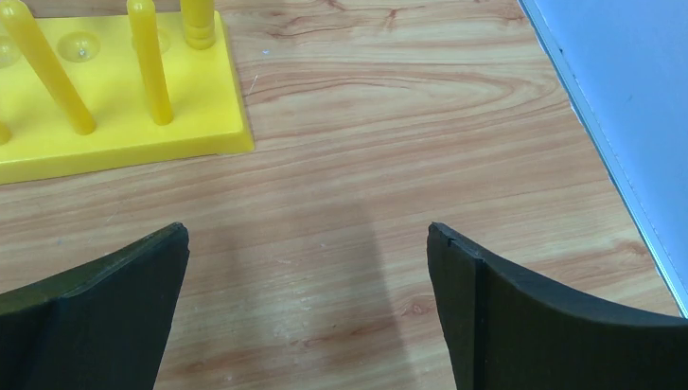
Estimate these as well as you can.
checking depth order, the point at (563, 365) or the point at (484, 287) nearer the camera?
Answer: the point at (563, 365)
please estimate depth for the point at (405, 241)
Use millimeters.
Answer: 202 mm
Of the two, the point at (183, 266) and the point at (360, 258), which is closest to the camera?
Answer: the point at (183, 266)
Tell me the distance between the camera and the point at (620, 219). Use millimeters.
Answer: 241 mm
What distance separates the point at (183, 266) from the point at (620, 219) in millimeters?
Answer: 237 mm
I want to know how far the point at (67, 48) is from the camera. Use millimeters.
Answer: 178 mm
